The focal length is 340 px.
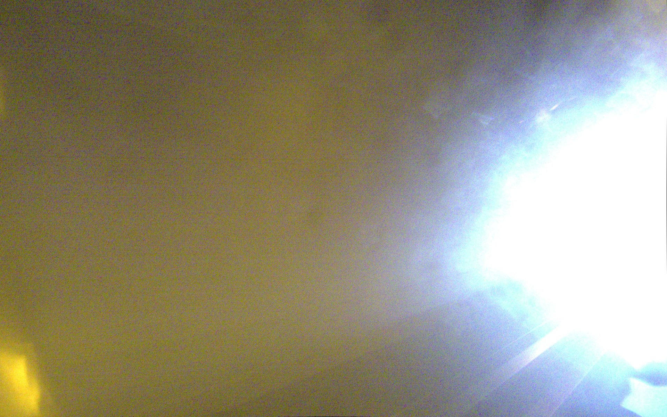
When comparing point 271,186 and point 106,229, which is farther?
point 271,186

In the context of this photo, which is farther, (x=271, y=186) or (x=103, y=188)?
(x=271, y=186)

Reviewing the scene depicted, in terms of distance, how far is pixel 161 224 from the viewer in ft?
7.94

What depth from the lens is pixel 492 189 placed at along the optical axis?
19.3ft

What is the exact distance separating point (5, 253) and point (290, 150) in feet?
6.72

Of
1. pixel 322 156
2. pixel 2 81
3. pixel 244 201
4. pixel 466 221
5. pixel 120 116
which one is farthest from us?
pixel 466 221

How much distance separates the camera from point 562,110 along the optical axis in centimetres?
788

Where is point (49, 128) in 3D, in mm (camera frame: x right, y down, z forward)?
(-1650, -433, 2033)

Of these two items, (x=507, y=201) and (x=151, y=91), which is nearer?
(x=151, y=91)

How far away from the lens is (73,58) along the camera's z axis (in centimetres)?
211

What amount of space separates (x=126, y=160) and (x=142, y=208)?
0.33 m

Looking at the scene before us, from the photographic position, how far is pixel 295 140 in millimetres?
3197

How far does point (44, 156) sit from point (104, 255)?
2.13 feet

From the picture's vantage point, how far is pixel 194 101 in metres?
2.60

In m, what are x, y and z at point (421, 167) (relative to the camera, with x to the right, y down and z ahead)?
(1.22, -0.47, 4.54)

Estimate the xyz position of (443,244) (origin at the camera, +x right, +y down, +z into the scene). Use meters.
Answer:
(1.56, 0.52, 4.73)

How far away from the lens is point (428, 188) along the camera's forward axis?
15.3 ft

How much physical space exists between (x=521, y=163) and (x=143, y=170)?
657 centimetres

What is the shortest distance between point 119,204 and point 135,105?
65 centimetres

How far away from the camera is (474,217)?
537 centimetres

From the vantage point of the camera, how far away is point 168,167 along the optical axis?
2.49 meters

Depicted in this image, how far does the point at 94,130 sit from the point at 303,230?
5.81 feet

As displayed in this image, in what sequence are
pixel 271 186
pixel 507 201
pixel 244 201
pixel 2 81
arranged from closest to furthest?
pixel 2 81 → pixel 244 201 → pixel 271 186 → pixel 507 201
